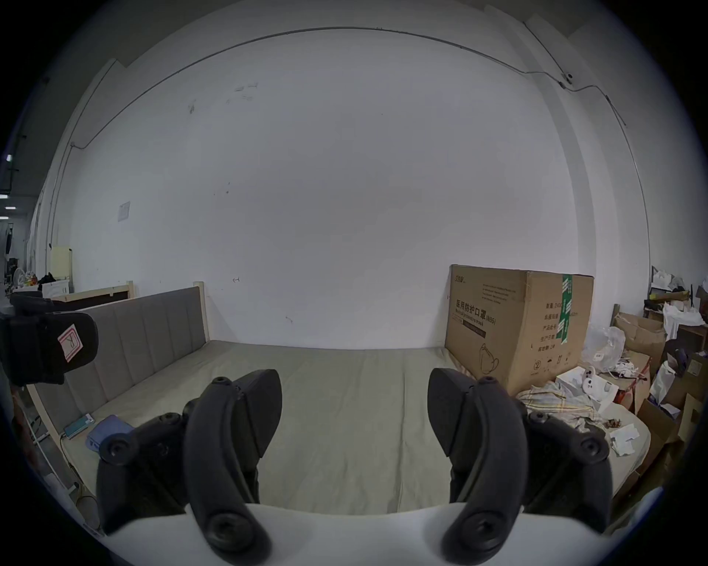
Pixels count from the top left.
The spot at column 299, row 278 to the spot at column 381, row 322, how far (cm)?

Looks like 51.1 cm.

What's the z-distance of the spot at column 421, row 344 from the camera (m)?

I'd say 1.167 m.

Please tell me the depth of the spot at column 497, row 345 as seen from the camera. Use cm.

About 66.7 cm from the camera.

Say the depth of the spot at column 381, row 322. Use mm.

The camera is 1149 mm from the spot at column 381, row 322.

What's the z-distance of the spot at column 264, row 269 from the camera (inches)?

Roughly 43.9 in.

